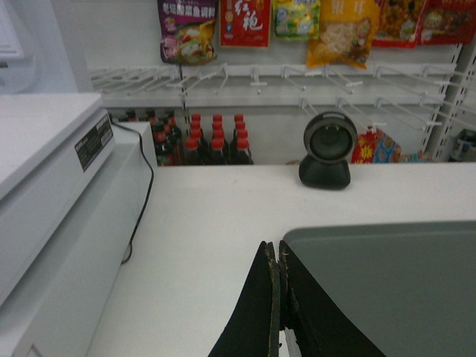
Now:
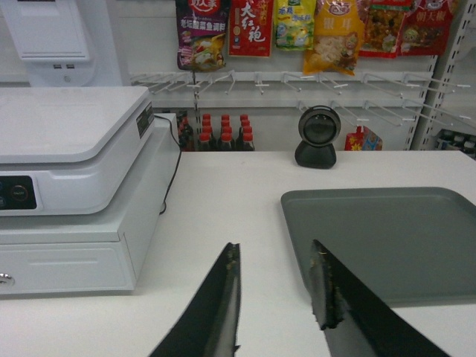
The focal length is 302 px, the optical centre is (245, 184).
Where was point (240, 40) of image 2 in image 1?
[233, 28]
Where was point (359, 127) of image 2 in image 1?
[370, 127]
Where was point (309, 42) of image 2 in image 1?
[314, 30]
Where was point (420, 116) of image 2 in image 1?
[438, 114]
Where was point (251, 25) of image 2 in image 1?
[245, 10]
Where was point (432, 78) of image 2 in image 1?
[455, 71]
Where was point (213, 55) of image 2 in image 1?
[202, 46]
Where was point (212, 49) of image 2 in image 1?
[200, 39]
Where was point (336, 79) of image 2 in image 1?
[345, 73]
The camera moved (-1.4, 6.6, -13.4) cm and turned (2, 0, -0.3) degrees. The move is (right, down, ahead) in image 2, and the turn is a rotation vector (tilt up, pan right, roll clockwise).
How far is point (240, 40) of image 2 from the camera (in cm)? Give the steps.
In image 1: (233, 28)
Lens distortion: small
Without the rotation = (233, 28) rotated by (-2, 0, 0.3) degrees = (234, 41)
Disparity in x = 234 - 240 = -6 px, too small to triangulate
Estimated depth ≈ 100.0 cm
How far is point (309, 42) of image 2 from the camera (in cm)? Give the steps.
In image 1: (314, 30)
Lens distortion: small
Without the rotation = (314, 30) rotated by (-2, 0, 0.3) degrees = (314, 43)
Disparity in x = 314 - 309 = 5 px, too small to triangulate
Estimated depth ≈ 100.1 cm
